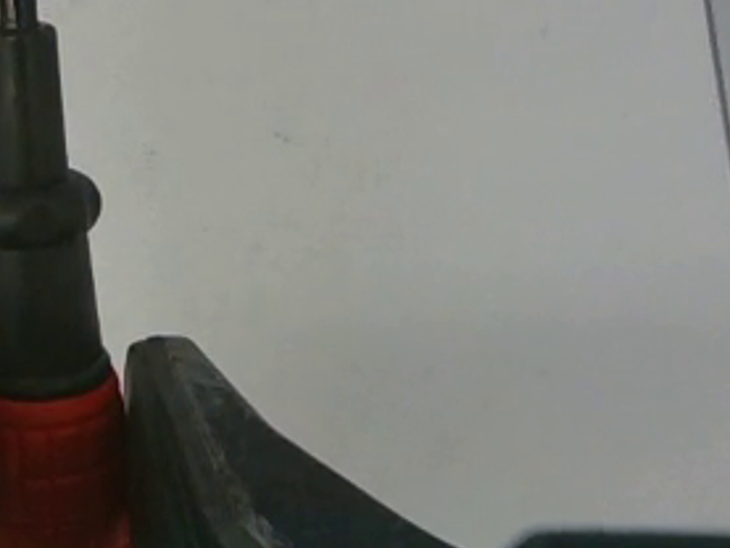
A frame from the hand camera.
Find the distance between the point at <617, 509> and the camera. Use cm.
Approx. 49.7 cm.
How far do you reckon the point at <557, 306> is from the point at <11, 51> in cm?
Approx. 39.7 cm.
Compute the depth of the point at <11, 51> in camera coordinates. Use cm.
Approx. 11.5 cm.
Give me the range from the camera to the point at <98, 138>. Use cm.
Approx. 45.6 cm.
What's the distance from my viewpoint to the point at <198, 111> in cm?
Approx. 46.5 cm.
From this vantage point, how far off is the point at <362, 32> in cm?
Approx. 48.1 cm.
